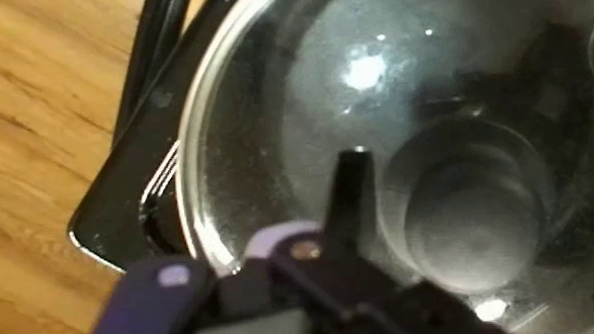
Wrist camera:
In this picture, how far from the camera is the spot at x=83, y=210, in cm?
It's roughly 37.5cm from the lens.
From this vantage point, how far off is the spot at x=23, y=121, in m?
Looks like 1.304m.
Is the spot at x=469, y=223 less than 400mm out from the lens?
yes
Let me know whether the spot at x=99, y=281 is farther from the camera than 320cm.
no
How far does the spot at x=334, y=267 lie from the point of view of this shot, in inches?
I'd say 4.5in.
